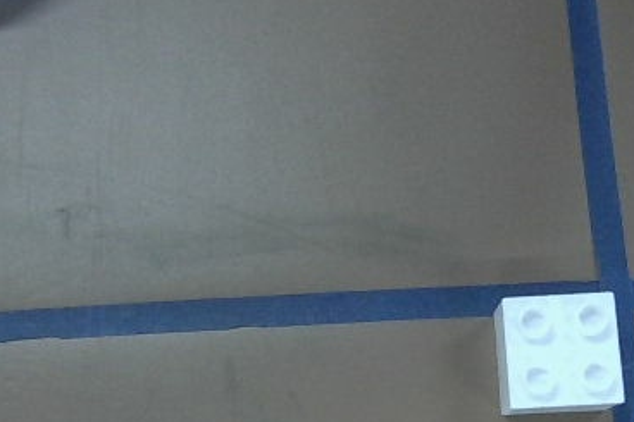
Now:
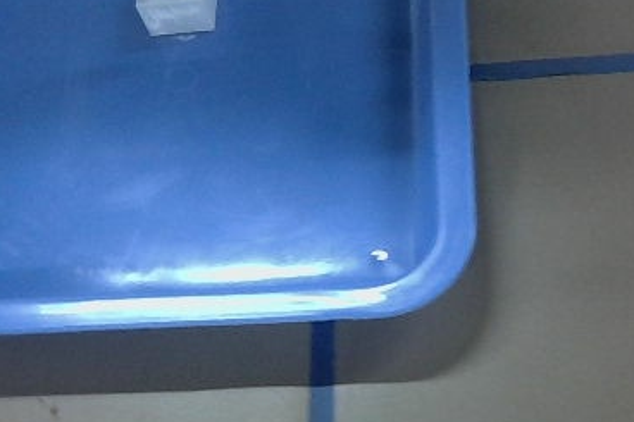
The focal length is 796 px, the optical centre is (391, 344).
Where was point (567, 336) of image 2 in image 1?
out of view
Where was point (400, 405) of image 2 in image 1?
out of view
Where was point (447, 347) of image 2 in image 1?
out of view
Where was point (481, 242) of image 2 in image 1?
out of view
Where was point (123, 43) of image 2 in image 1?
out of view
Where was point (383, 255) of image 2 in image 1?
out of view
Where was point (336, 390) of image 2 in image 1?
out of view
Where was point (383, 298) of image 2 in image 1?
out of view
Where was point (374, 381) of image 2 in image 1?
out of view
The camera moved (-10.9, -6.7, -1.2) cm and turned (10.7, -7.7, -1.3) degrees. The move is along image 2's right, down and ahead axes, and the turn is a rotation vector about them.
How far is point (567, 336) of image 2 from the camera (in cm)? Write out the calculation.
In image 1: out of view, so can't triangulate
Depth by eye ≈ 30.5 cm
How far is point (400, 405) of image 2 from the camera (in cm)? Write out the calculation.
In image 1: out of view, so can't triangulate
Depth by eye ≈ 30.3 cm
